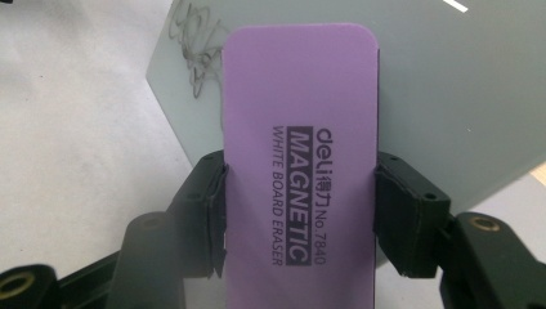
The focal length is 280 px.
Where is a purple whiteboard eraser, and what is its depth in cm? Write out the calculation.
Position in the image: (300, 68)
Edges: (229, 166), (374, 166)
Apparent span = 374 - 229 = 145 px
Physical span ~ 4.1 cm
Depth = focal length * physical span / apparent span = 280 * 4.1 / 145 = 7.9 cm
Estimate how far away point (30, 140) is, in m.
0.176
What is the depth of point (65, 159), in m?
0.175
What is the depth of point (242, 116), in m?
0.082
